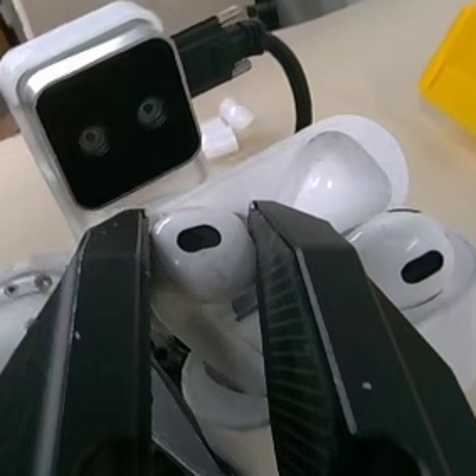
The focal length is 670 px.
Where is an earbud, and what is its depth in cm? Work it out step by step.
Location: (404, 249)
Edge pixels: (383, 213), (432, 298)
Apparent span = sqrt((432 - 383)**2 + (298 - 213)**2) = 98 px
Real span ~ 1.8 cm
Depth = focal length * real span / apparent span = 670 * 1.8 / 98 = 12.3 cm
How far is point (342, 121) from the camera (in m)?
0.125
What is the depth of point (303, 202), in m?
0.122
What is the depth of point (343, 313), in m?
0.069
